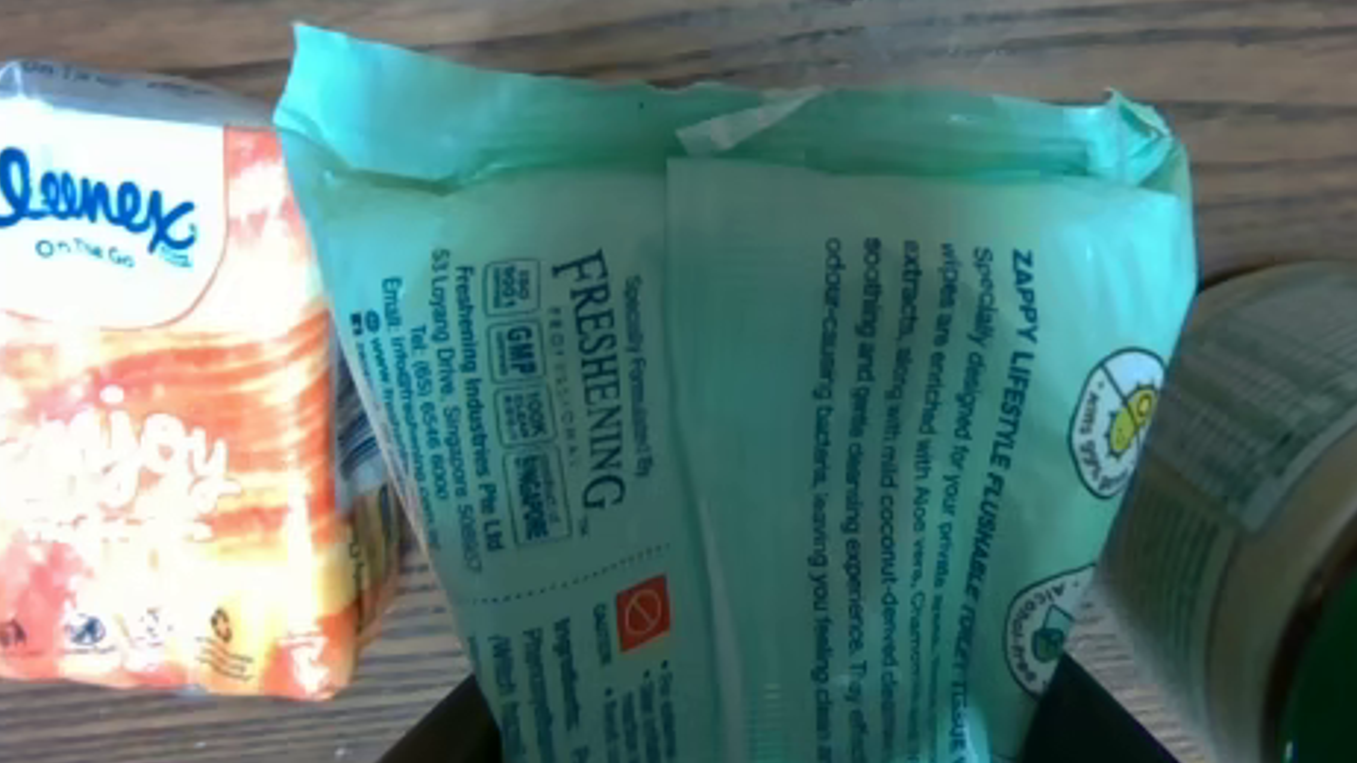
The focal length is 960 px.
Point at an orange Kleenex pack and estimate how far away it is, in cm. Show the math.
Position in the image: (160, 515)
Edge pixels: (77, 70), (185, 689)
Size in pixels = √((185 - 77)² + (689 - 70)²) = 628 px
True size ≈ 8.0 cm
Depth = focal length · true size / size in pixels = 960 · 8.0 / 628 = 12.2 cm
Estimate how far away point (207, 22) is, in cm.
12.4
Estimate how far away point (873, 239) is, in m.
0.071
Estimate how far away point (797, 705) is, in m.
0.079
